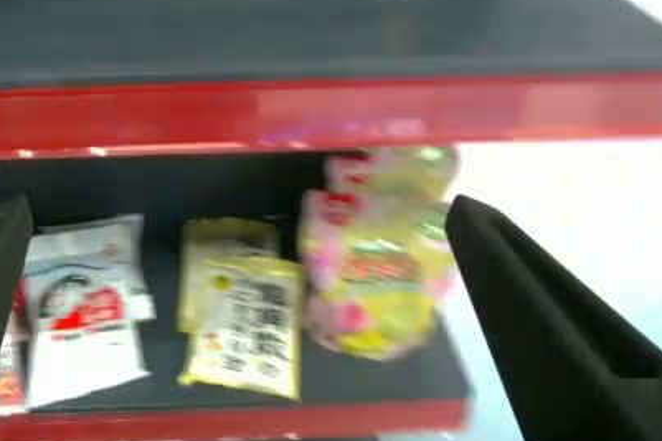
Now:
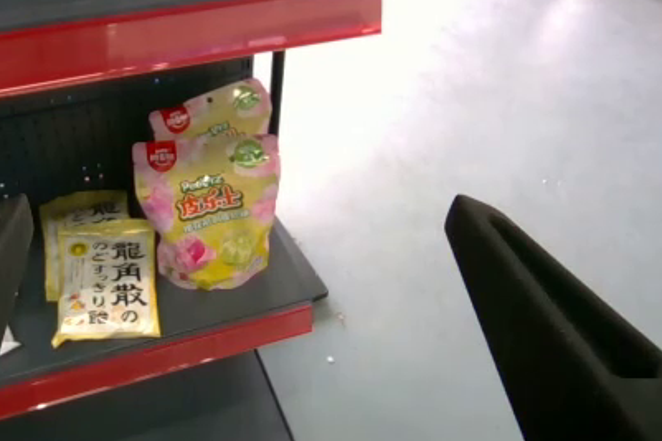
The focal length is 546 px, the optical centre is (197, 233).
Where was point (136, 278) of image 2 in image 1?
[280, 328]
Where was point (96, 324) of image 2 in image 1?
[231, 370]
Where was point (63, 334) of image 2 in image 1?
[193, 373]
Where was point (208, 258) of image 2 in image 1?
[366, 326]
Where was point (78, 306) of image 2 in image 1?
[215, 347]
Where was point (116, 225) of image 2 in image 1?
[261, 262]
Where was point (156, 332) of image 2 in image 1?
[294, 394]
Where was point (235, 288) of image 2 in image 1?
[385, 362]
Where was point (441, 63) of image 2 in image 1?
hidden
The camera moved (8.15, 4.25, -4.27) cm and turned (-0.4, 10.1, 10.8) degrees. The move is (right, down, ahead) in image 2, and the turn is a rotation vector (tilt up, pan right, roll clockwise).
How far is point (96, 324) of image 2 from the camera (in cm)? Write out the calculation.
Same point in image 1: (231, 370)
Lens distortion: small
With the camera's turn undone = (231, 370) rotated by (0.4, -10.1, -10.8) degrees = (160, 366)
Parallax in x = 160 − 96 = 64 px
Pixels from centre = 160 − 197 = -37 px
Depth = (focal length × move right − pixels from centre × move ahead) ÷ parallax = (546 × 8.15 − (-37) × (-4.27)) ÷ 64 = (4449.9 − 157.99) ÷ 64 = 4291.91 ÷ 64 = 67.1 cm
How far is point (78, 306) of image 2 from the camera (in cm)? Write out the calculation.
Same point in image 1: (215, 347)
Lens distortion: small
With the camera's turn undone = (215, 347) rotated by (0.4, -10.1, -10.8) degrees = (140, 347)
Parallax in x = 140 − 78 = 62 px
Pixels from centre = 140 − 197 = -57 px
Depth = (focal length × move right − pixels from centre × move ahead) ÷ parallax = (546 × 8.15 − (-57) × (-4.27)) ÷ 62 = (4449.9 − 243.39) ÷ 62 = 4206.51 ÷ 62 = 67.8 cm
